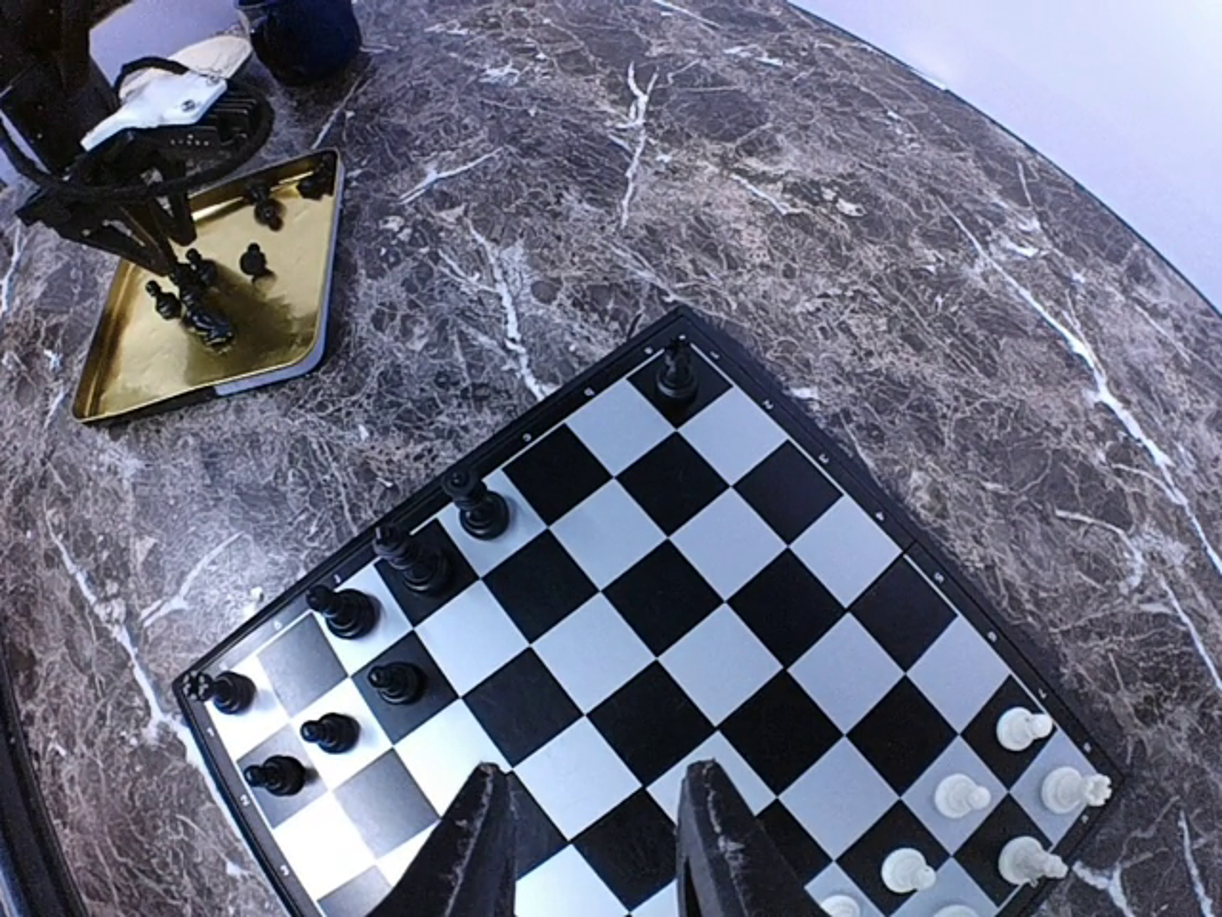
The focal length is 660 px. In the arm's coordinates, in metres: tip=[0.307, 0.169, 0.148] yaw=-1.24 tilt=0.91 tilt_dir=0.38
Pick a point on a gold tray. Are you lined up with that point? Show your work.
Gold tray: at (146, 363)
Spot straight below the gripper: (622, 775)
Error right in the picture: about -0.275 m
Error up in the picture: about 0.201 m
Picture right, in the arm's axes = (cos(yaw), sin(yaw)) = (cos(-1.24), sin(-1.24)) = (0.325, -0.946)
Picture up, in the arm's axes = (-sin(yaw), cos(yaw)) = (0.946, 0.325)
Move = error right * picture right + error up * picture up = -0.275 * (0.325, -0.946) + 0.201 * (0.946, 0.325) = (0.101, 0.325) m
Goal = tip + move = (0.307, 0.169) + (0.101, 0.325) = (0.408, 0.494) m
Length of the move = sqrt(0.101^2 + 0.325^2) = 0.340 m
Lined up (within 0.02 m)? 0.340 >= 0.02, so no
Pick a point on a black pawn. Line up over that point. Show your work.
Black pawn: at (482, 507)
Spot straight below the gripper: (622, 775)
Error right in the picture: about -0.049 m
Error up in the picture: about 0.096 m
Picture right, in the arm's axes = (cos(yaw), sin(yaw)) = (cos(-1.24), sin(-1.24)) = (0.325, -0.946)
Picture up, in the arm's axes = (-sin(yaw), cos(yaw)) = (0.946, 0.325)
Move = error right * picture right + error up * picture up = -0.049 * (0.325, -0.946) + 0.096 * (0.946, 0.325) = (0.075, 0.078) m
Goal = tip + move = (0.307, 0.169) + (0.075, 0.078) = (0.382, 0.247) m
Length of the move = sqrt(0.075^2 + 0.078^2) = 0.108 m
Lined up already (within 0.02 m)? 0.108 >= 0.02, so no
